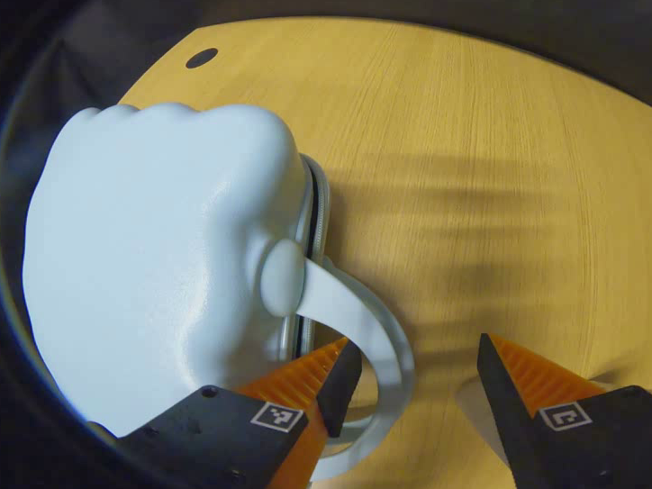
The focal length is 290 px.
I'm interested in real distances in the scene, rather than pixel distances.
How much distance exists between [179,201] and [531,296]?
0.828 ft

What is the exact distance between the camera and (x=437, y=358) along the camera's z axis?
19.4cm

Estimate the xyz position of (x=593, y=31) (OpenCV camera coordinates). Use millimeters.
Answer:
(327, -341, 150)

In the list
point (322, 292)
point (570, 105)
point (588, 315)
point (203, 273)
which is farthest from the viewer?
point (570, 105)

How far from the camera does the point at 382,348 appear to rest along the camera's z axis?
126mm

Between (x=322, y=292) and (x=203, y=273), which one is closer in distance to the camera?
(x=203, y=273)

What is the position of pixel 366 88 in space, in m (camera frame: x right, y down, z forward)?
(0.031, -0.184, 0.261)

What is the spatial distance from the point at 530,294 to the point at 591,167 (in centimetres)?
19.2

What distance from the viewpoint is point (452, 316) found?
20.0 centimetres

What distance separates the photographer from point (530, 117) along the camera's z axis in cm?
23.0

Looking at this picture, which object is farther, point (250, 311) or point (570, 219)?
point (570, 219)

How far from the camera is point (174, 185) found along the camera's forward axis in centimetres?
10.1

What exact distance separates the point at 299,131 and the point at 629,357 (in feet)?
1.445

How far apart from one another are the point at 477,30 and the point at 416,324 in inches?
17.38

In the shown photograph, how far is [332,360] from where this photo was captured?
119 millimetres

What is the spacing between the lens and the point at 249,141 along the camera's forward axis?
10.1 centimetres

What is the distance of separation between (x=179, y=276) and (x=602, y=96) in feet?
1.764

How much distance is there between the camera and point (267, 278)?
0.106 m

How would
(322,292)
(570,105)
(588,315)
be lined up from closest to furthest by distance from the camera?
(322,292), (588,315), (570,105)

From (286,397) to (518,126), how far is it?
327 millimetres

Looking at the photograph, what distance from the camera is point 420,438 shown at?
18.2cm

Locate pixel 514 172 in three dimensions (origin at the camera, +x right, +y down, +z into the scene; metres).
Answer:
(0.173, -0.077, 0.220)
